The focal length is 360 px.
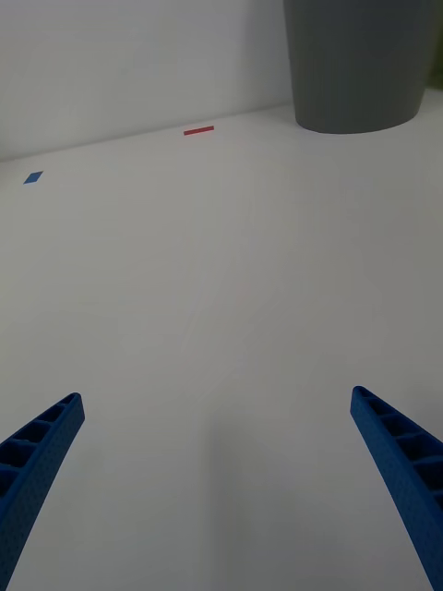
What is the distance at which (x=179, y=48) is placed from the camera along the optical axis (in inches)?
19.81

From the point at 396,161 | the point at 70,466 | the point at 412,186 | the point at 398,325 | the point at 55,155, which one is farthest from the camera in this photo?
the point at 55,155

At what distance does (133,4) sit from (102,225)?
32.5 cm

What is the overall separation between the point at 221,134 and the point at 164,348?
0.389 metres

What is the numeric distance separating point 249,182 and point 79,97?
1.080 ft

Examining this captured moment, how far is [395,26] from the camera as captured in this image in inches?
14.10

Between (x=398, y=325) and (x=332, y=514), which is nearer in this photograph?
(x=332, y=514)

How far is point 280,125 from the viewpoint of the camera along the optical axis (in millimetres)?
502

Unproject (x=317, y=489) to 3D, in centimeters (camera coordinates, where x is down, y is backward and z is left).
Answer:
(8.2, -15.4, -4.1)

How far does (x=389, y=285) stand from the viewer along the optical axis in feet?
0.777

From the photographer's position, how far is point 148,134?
56.5cm

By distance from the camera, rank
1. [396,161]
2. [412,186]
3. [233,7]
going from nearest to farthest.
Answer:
1. [412,186]
2. [396,161]
3. [233,7]

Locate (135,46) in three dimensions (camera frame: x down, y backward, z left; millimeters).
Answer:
(-347, -496, 117)

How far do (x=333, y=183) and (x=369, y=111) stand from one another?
0.138m

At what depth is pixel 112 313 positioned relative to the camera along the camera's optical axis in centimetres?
26.2

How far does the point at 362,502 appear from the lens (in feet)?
0.485

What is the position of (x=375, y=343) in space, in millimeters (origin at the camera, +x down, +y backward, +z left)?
(26, -206, -88)

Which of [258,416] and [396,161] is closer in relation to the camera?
[258,416]

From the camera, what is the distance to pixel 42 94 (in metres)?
0.524

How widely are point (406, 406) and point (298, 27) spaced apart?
0.419m

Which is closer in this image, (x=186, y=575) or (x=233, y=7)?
(x=186, y=575)

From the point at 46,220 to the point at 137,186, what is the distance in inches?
4.28

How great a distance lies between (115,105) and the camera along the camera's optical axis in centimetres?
54.3
